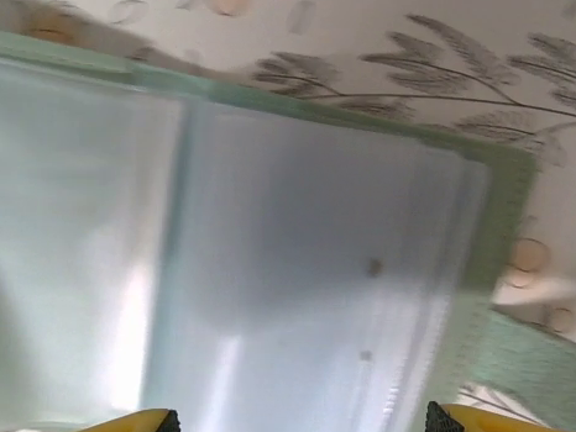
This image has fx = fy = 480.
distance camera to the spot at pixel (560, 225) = 119 millimeters
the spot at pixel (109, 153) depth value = 126 millimeters
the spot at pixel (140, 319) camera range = 135 millimeters
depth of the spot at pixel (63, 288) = 132 millimeters
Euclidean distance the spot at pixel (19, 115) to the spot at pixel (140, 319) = 61 millimeters
